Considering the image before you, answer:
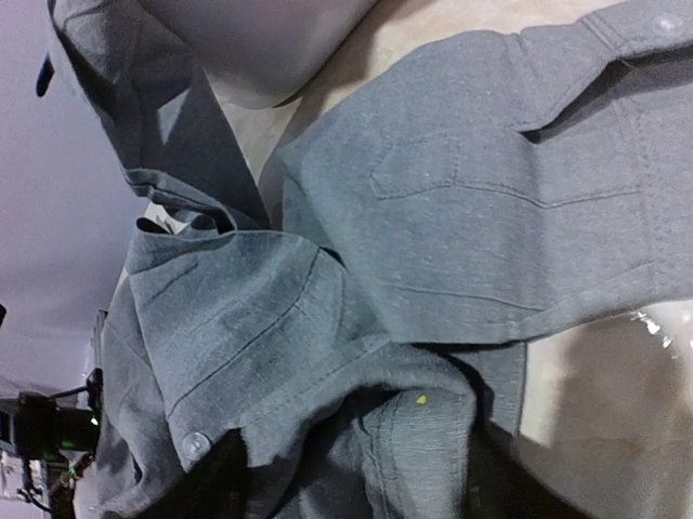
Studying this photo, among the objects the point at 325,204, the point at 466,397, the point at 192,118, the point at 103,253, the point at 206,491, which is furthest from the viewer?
the point at 103,253

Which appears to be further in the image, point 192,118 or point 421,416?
point 192,118

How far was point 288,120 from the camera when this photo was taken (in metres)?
0.240

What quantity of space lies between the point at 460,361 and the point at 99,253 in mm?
570

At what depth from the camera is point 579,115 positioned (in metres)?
0.107

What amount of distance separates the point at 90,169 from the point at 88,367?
1.257 ft

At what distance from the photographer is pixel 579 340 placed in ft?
0.307

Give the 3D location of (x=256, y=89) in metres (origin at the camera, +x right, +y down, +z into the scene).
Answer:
(-0.060, -0.111, 0.220)

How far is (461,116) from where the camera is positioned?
0.398 ft

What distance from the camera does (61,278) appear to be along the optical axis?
47.1 centimetres

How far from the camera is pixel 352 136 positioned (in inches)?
5.57

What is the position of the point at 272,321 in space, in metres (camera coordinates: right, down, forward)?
(-0.029, 0.024, 0.137)

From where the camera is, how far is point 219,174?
0.170m

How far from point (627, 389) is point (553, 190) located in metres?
0.068

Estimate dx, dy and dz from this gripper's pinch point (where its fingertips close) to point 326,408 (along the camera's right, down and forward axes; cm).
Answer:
(-0.8, -0.4, 2.1)

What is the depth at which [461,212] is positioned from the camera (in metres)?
0.113

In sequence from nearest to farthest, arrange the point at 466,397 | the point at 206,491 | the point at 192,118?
the point at 206,491
the point at 466,397
the point at 192,118

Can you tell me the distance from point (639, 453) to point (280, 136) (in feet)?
0.827

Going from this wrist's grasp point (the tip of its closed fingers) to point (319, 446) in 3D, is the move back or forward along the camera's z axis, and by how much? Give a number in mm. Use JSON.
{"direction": "forward", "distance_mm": 26}

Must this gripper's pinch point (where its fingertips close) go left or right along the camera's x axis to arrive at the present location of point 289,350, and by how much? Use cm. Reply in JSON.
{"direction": "left", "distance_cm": 2.3}

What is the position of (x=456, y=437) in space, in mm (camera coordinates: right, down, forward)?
(32, 53, 98)

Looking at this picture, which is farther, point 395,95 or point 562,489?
point 395,95

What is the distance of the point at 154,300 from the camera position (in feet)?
0.502

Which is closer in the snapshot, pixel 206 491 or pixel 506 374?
pixel 206 491

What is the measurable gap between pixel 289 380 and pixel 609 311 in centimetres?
10.8

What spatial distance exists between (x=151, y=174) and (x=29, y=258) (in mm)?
498

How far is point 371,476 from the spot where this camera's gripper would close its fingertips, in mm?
29
